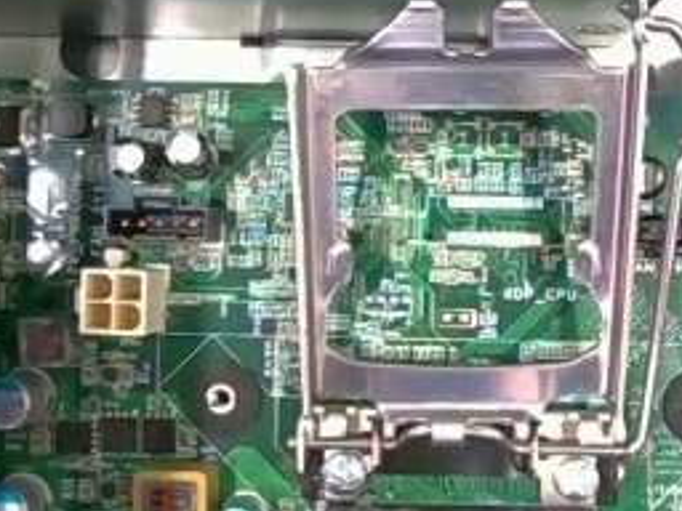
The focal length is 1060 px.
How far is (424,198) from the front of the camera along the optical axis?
0.166 m

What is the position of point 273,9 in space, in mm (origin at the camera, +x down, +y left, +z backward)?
(-35, 10, -152)

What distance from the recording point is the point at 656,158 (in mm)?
156

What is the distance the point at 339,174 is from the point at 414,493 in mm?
51

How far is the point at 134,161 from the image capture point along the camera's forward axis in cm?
15.8

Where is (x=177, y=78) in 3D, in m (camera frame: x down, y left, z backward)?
(-0.029, 0.026, -0.173)

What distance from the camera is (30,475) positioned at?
169mm

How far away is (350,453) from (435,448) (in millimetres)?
13

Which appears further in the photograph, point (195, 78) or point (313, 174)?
point (195, 78)

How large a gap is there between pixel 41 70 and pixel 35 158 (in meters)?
0.016

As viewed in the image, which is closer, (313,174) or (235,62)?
(313,174)

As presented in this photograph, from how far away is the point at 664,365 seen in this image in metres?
0.164

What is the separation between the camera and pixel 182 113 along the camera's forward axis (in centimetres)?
16.9

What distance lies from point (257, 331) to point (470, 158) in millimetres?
43

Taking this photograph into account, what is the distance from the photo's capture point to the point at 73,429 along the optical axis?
0.168 metres

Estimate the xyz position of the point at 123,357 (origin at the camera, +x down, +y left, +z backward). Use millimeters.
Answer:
(16, 34, -169)

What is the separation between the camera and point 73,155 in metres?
0.169

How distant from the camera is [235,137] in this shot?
0.168 metres

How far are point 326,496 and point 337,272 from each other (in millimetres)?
36

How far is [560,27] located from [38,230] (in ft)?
0.286
